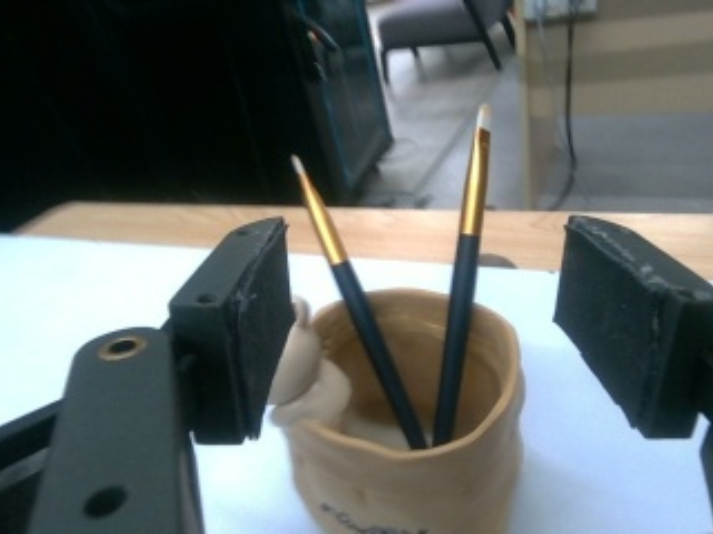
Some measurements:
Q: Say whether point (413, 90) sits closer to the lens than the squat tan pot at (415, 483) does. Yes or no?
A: No
